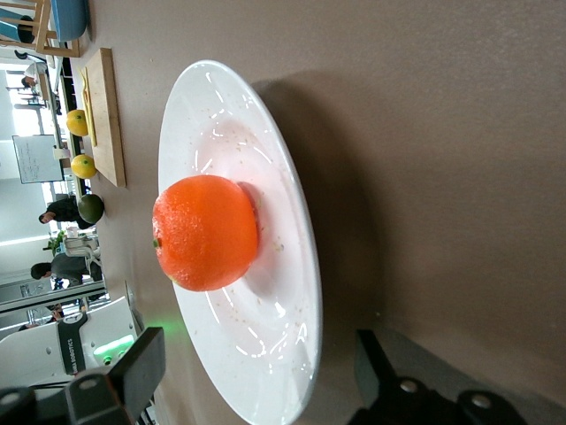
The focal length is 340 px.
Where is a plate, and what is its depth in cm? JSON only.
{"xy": [254, 329], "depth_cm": 24.0}
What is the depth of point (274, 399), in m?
0.185
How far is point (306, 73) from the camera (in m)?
0.172
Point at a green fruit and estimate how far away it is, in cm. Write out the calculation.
Pixel: (91, 205)
Endpoints: (81, 198), (100, 217)
Apparent size = √((100 − 81)² + (217 − 198)²) = 27 px
Actual size ≈ 7.4 cm
Depth = focal length × actual size / apparent size = 340 × 7.4 / 27 = 93.2 cm
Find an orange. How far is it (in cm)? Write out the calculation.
Pixel: (205, 229)
Endpoints: (195, 177), (214, 288)
Apparent size = √((214 − 195)² + (288 − 177)²) = 113 px
Actual size ≈ 6.9 cm
Depth = focal length × actual size / apparent size = 340 × 6.9 / 113 = 20.8 cm
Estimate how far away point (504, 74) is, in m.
0.100
